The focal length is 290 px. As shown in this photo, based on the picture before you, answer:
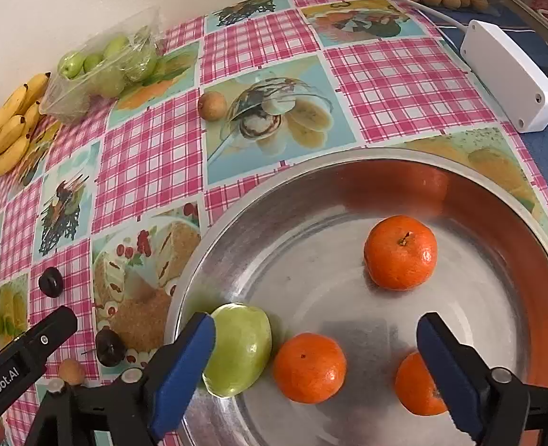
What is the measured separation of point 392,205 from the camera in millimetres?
166

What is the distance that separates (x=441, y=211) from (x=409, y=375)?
98mm

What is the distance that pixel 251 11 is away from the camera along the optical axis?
1.036 feet

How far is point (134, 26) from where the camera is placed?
320 millimetres

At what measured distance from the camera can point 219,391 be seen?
0.440 ft

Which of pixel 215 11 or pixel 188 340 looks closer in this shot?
pixel 188 340

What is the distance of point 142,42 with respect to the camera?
261mm

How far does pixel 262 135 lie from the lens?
0.221m

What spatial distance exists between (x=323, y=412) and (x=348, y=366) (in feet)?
0.102

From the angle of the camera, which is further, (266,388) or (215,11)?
(215,11)

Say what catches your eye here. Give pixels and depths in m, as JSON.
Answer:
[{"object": "steel bowl", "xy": [547, 245], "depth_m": 0.108}, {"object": "green apple", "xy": [240, 356], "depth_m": 0.133}, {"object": "white box", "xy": [510, 75], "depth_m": 0.157}]

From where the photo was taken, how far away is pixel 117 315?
195 millimetres

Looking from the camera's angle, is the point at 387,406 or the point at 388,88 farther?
the point at 388,88

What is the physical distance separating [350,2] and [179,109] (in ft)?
0.822

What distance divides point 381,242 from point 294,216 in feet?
0.181

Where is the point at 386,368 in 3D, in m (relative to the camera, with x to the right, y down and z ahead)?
(0.061, 0.082, 0.140)

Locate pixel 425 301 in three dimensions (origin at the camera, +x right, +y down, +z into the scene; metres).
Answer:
(0.087, 0.045, 0.147)

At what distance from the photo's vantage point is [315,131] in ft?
0.691
